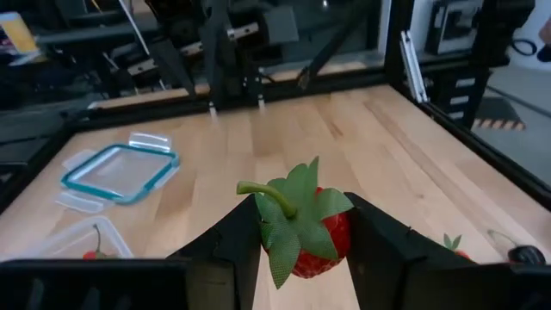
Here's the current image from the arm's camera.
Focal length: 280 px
Prompt: What's the range from the camera to the surface at (417, 226)? No need to be exact.
Response: 32 centimeters.

Prompt: What's the range from the camera to the surface at (331, 170)? No need to be exact.
Response: 41 centimeters.

Prompt: What's the range from the camera to the strawberry at (311, 232)? No need to be exact.
Response: 8 centimeters.

